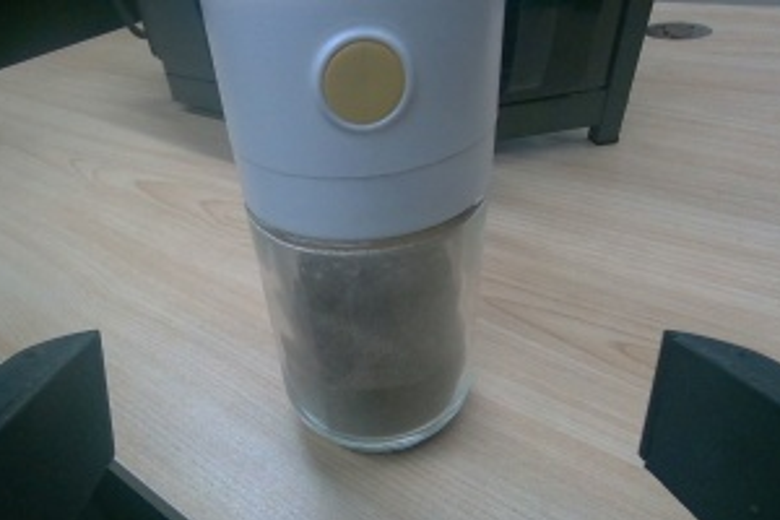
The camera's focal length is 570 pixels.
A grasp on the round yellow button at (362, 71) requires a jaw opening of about 1.4 centimetres.
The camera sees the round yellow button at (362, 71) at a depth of 9.3 centimetres.
